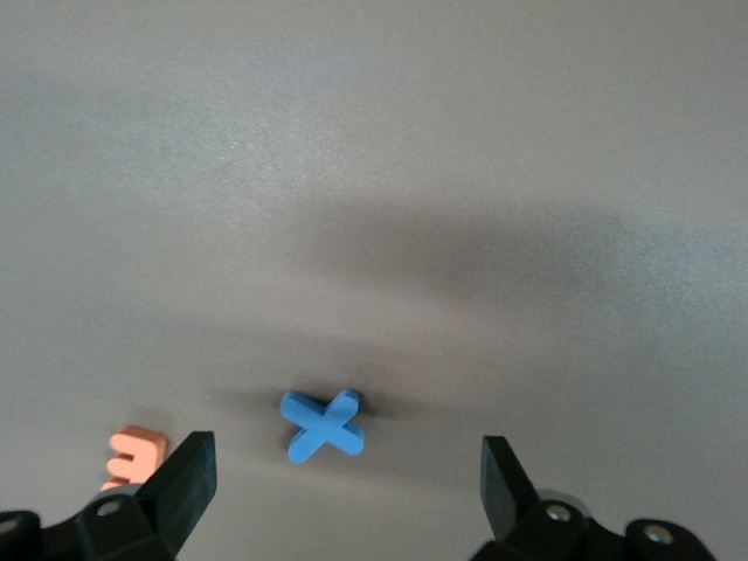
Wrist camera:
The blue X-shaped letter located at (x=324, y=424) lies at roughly 19 cm from the camera.
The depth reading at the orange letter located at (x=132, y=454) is 19 cm.
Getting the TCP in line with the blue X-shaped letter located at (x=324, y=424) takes 1 cm left and 0 cm up.
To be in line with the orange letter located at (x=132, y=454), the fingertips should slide 9 cm left.
